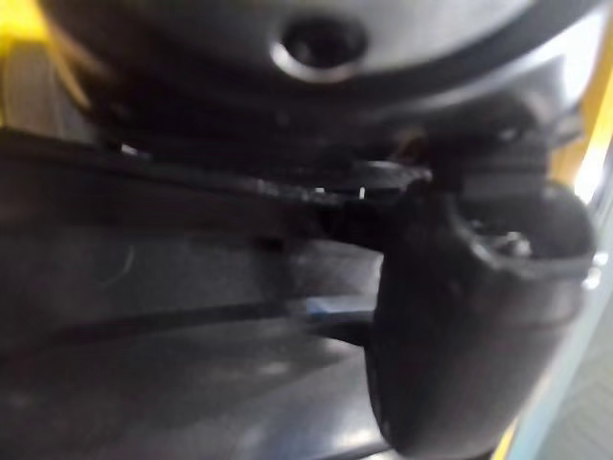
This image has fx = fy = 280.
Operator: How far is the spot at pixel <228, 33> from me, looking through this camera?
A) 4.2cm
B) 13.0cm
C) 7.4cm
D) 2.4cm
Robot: A
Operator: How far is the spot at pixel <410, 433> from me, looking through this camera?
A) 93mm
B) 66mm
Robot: B
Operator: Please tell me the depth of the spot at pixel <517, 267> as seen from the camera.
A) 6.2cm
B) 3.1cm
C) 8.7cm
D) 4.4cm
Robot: D
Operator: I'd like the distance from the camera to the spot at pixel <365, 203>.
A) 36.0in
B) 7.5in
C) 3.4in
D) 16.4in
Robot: C
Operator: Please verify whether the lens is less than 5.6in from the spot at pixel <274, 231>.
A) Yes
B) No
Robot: A
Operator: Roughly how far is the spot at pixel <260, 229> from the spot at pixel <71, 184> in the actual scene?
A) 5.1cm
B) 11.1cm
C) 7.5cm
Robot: A
